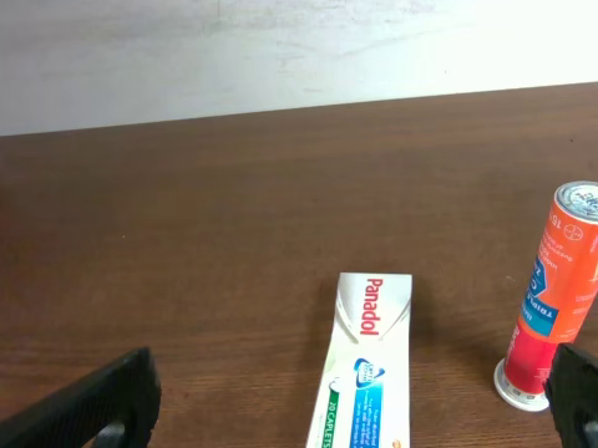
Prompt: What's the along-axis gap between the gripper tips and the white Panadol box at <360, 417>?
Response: 70 mm.

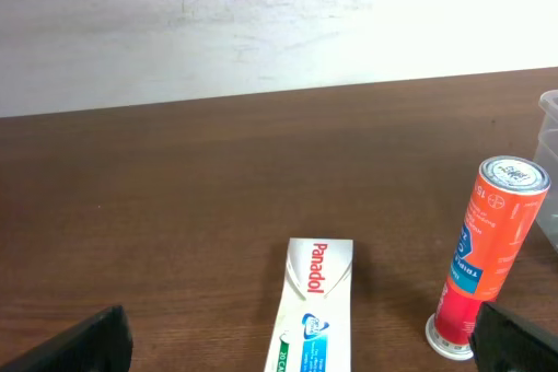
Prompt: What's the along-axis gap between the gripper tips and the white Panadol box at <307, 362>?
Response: 71 mm.

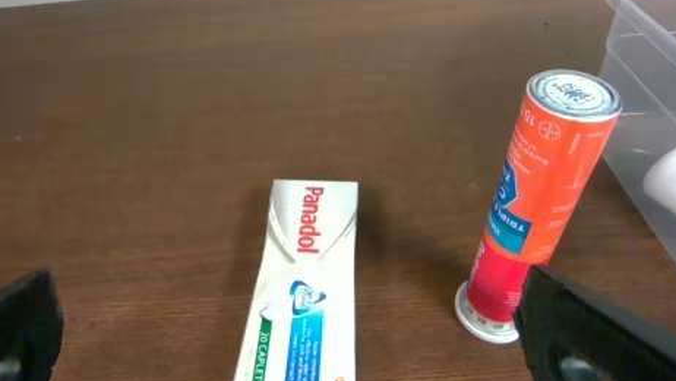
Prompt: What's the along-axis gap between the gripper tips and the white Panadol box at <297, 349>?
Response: 70 mm.

